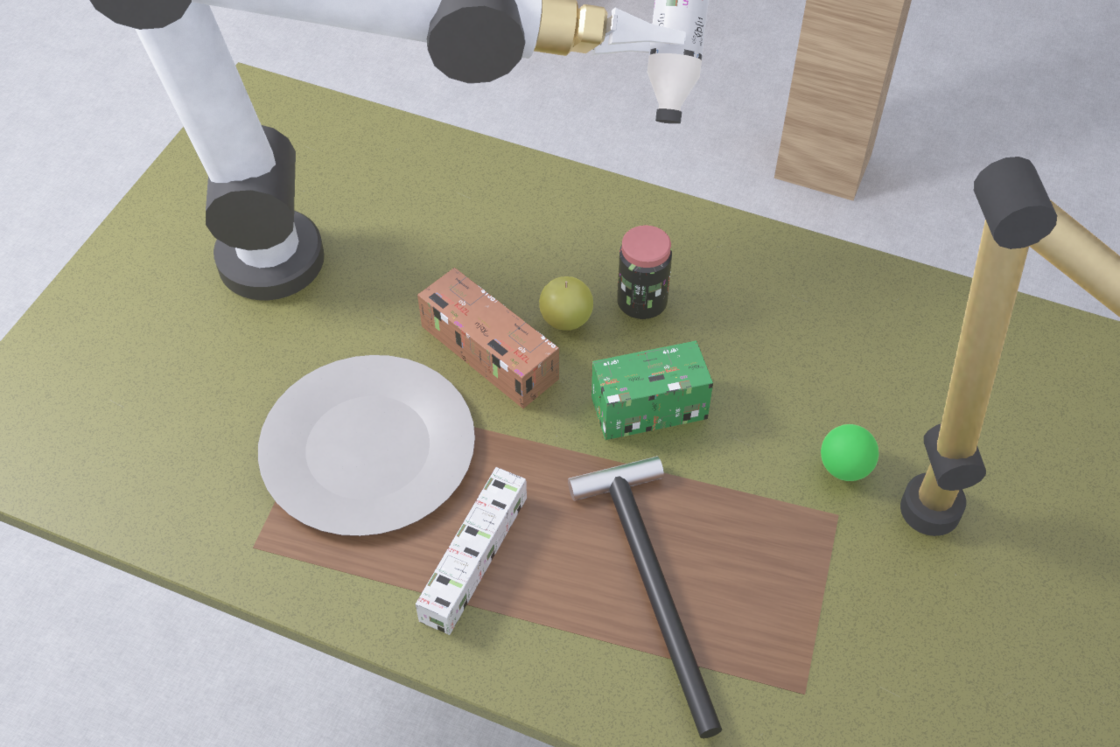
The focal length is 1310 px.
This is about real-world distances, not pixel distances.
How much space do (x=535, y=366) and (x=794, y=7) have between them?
2.165m

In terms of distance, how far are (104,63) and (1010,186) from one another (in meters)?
2.746

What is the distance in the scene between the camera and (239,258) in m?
1.722

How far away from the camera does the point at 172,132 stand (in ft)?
10.309

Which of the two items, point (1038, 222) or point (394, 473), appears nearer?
point (1038, 222)

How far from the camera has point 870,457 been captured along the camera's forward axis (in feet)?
4.963

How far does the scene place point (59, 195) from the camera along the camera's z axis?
3.019 m

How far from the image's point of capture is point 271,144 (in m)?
1.634

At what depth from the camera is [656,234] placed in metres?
1.634

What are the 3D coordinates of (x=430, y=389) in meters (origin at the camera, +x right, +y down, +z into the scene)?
(-0.161, 0.020, 1.622)

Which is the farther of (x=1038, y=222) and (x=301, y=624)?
(x=301, y=624)

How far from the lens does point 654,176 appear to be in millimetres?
3052

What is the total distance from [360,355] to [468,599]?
14.90 inches

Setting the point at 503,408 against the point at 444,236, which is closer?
the point at 503,408

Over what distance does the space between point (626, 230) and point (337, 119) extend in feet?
1.554

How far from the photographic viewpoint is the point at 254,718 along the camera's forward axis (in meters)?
2.271

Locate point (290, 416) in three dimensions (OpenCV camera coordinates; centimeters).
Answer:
(-32.9, 5.3, 159.8)
